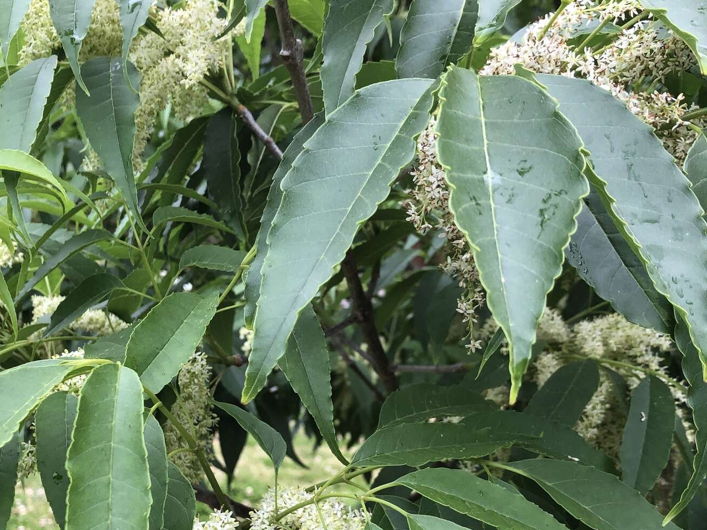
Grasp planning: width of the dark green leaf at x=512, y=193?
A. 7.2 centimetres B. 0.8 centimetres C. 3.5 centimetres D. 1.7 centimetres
C
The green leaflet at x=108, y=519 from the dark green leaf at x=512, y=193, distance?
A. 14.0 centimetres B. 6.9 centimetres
A
